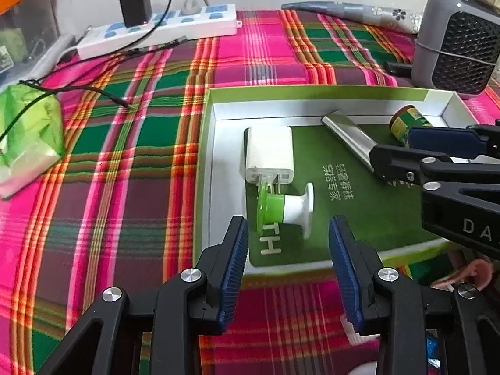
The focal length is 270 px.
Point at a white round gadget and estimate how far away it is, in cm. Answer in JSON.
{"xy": [298, 206], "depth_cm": 15.2}
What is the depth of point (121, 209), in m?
0.169
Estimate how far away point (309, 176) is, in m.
0.198
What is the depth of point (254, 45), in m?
0.336
